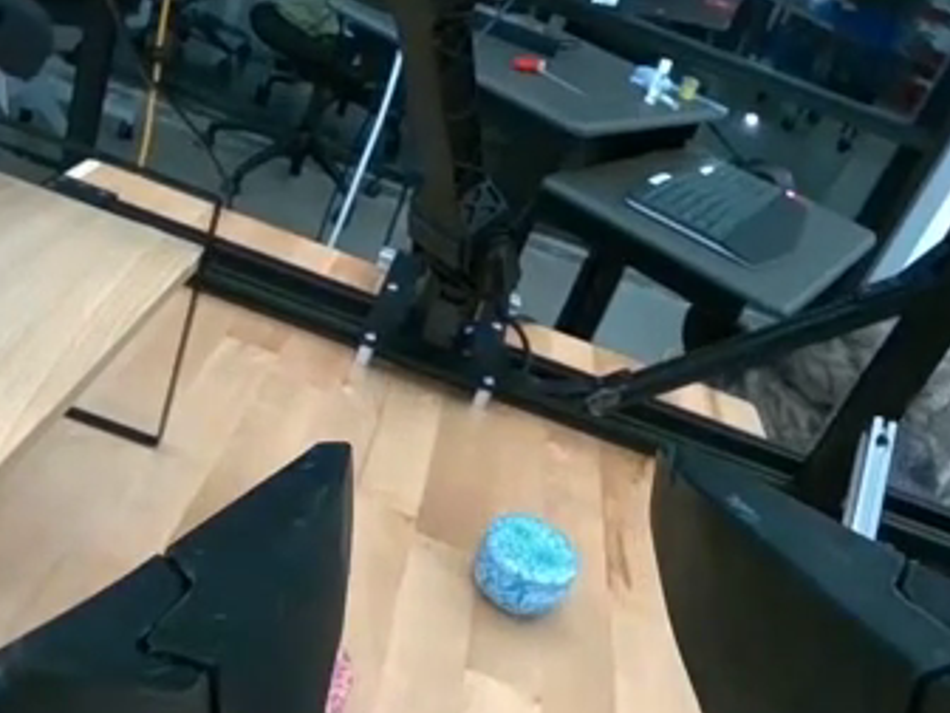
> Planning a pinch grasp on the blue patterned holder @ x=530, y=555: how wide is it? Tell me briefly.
Looks like 59 mm.
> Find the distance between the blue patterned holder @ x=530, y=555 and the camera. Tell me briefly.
Estimated at 573 mm.
